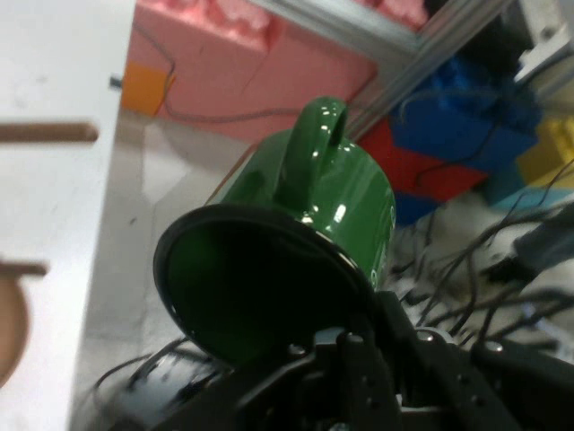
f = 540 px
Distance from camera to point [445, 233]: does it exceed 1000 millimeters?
yes
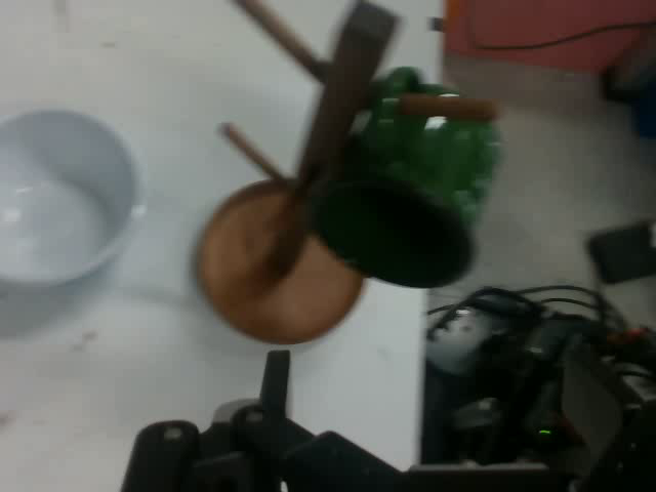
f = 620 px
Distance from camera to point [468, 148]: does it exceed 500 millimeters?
no
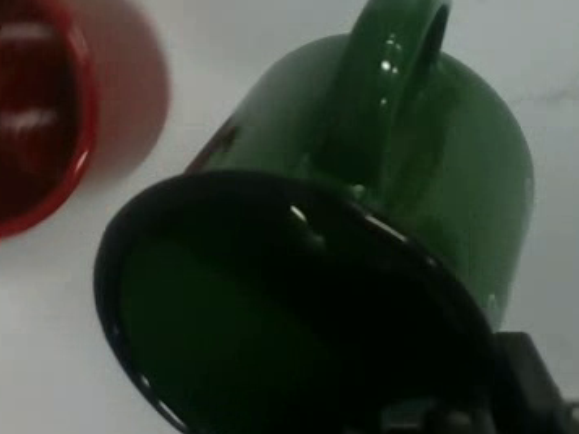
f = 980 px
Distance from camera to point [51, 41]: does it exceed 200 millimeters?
yes
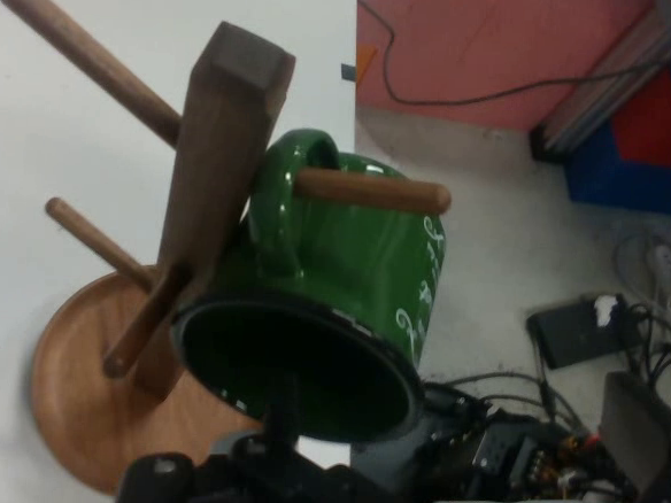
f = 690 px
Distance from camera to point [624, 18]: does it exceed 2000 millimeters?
no
